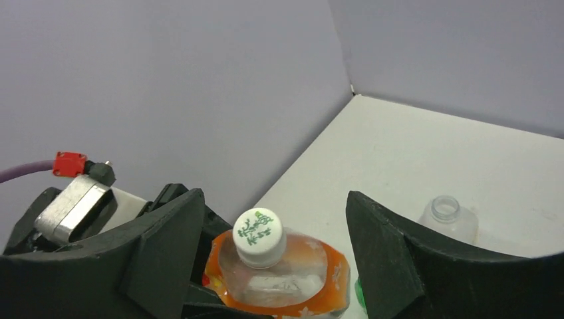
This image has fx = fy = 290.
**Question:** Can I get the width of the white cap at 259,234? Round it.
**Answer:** 3cm

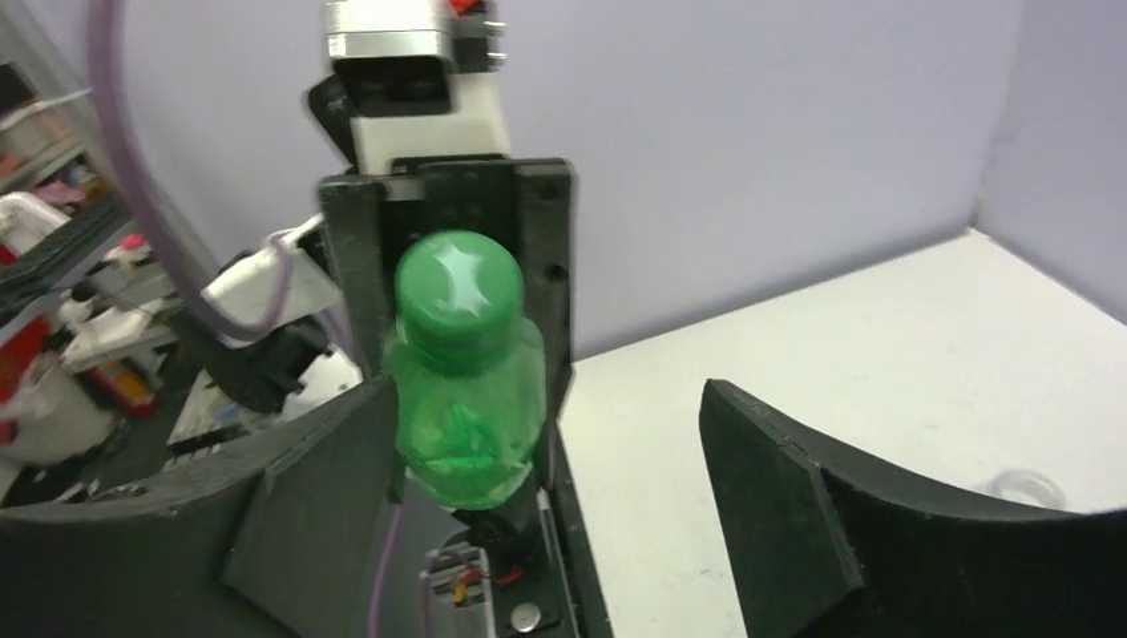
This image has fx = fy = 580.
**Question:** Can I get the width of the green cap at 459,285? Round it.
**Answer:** 3cm

